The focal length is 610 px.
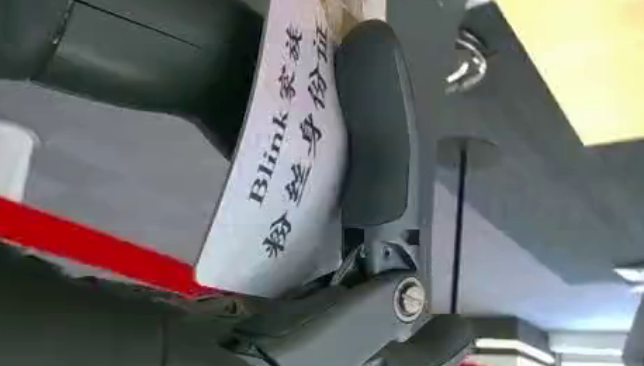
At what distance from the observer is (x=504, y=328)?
553.9 centimetres

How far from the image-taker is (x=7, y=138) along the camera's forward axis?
278.4cm

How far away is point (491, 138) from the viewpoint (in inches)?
87.68

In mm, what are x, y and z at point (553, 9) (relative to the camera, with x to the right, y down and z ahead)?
(148, -111, 382)

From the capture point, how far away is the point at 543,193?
264.6cm

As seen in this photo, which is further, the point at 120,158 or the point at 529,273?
the point at 529,273

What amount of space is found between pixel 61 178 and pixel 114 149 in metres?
0.676

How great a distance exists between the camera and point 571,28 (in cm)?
39.7

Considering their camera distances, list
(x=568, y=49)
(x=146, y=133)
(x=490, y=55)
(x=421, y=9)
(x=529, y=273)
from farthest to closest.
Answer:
1. (x=529, y=273)
2. (x=146, y=133)
3. (x=490, y=55)
4. (x=421, y=9)
5. (x=568, y=49)

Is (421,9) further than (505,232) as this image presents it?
No

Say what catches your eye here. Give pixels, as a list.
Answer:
- white card (293, 82)

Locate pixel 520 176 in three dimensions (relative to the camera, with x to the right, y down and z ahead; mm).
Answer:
(831, -26, 2503)

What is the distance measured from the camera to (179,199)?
3.457 m

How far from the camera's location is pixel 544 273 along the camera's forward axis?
393.0 cm

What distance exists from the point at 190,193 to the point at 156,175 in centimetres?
24.6

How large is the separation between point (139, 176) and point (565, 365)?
4.387 m

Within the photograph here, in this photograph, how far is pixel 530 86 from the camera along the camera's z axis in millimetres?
1855

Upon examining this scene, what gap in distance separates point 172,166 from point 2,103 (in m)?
0.777
